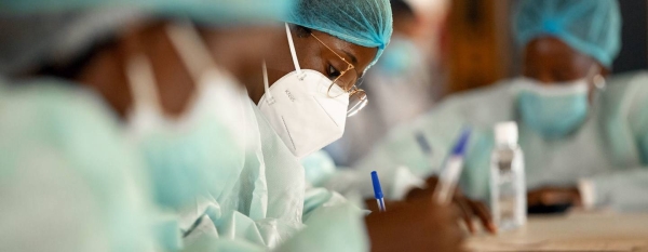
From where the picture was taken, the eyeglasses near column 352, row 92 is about 1.41 meters away.
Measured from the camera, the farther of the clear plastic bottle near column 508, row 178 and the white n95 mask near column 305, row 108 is the clear plastic bottle.
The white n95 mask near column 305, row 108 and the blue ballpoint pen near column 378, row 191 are 0.14 meters apart.
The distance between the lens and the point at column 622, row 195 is 2.07 meters.
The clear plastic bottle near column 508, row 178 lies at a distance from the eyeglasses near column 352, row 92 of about 0.62 meters.
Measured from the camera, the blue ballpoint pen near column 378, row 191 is 1.39 meters away.
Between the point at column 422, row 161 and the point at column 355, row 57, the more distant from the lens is the point at column 422, row 161.
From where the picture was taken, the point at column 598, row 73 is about 2.31 meters away.
